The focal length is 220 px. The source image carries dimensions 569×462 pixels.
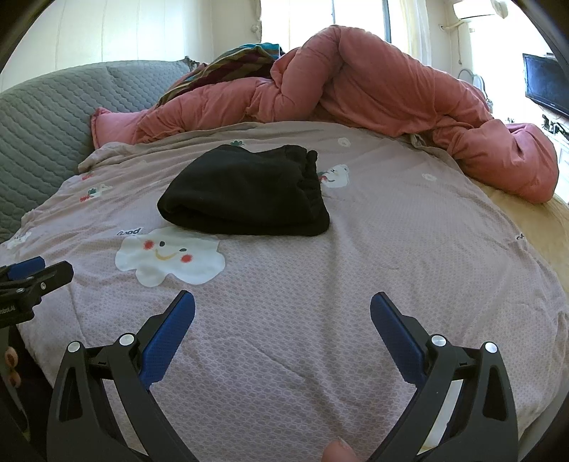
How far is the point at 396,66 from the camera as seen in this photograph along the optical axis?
35.4cm

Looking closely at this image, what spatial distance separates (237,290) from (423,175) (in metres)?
0.399

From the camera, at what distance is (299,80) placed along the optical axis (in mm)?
519

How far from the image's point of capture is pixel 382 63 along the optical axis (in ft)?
1.215

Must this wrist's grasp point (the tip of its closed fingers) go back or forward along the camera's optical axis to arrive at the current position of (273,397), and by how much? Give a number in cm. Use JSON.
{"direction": "back", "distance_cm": 2.9}

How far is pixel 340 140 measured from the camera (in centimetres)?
52.1

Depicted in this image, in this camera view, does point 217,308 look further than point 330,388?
Yes

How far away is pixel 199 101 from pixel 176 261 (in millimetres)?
630

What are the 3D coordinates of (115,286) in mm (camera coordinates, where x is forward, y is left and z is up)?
(170, 171, -54)

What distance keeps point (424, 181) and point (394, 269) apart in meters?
0.261

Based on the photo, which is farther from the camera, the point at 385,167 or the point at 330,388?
the point at 385,167

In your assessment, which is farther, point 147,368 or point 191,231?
point 191,231

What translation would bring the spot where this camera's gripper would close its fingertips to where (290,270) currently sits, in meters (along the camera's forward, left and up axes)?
(0.056, -0.005, 0.005)

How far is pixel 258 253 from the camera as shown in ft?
0.678

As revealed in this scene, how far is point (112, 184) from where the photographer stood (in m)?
0.435

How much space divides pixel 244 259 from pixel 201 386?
11.9 centimetres

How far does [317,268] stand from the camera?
18.8 centimetres

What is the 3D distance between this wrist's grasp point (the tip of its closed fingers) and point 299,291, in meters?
0.041

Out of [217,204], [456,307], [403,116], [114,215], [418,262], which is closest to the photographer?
[456,307]

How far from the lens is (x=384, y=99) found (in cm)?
46.0

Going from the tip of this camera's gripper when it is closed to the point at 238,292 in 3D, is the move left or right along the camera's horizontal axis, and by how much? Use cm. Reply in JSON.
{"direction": "left", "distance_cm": 3.6}

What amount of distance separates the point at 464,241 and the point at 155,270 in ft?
1.139

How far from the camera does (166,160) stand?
48.8 cm

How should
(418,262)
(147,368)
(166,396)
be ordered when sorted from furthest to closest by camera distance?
(418,262) > (166,396) > (147,368)

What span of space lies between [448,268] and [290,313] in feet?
0.526

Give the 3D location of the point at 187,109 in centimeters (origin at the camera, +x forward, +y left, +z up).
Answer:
(58.1, 31.2, 40.7)

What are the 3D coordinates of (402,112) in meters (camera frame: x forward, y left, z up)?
(0.459, -0.323, 0.329)
